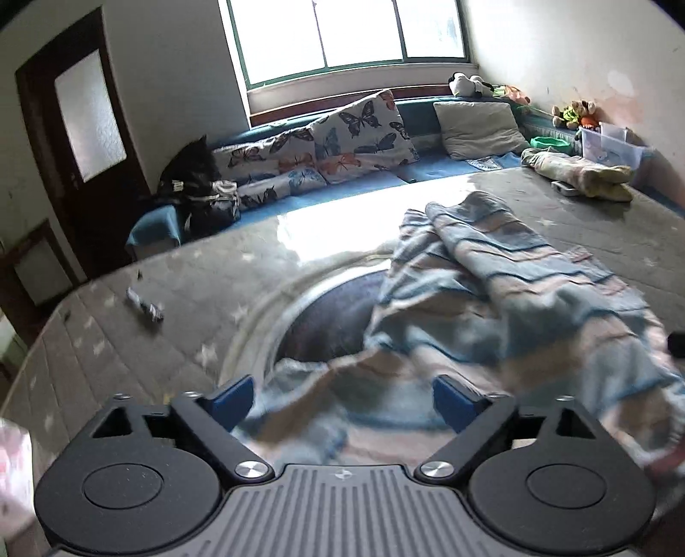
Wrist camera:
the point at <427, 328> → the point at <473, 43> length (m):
3.209
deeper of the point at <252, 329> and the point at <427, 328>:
point at <252, 329>
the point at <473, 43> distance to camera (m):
2.045
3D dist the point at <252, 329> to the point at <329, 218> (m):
0.236
